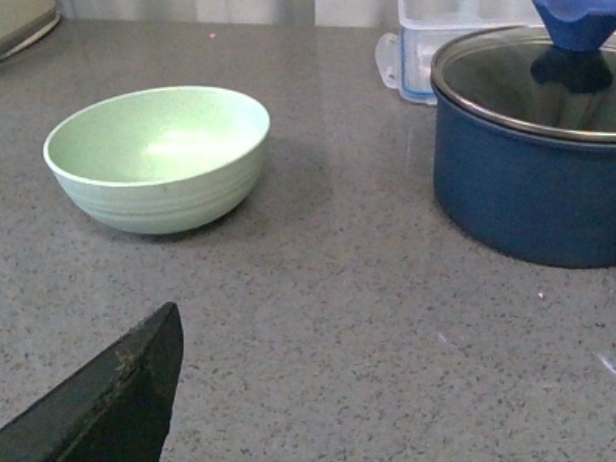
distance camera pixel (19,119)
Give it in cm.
The depth is 55.6 centimetres.
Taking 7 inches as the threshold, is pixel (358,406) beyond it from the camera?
yes
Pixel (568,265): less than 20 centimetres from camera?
no
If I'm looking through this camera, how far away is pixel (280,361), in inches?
Maybe 11.9 inches.
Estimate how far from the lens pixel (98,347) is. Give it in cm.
32.0 centimetres, roughly.
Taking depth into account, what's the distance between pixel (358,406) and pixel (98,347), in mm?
Roughly 133 millimetres.
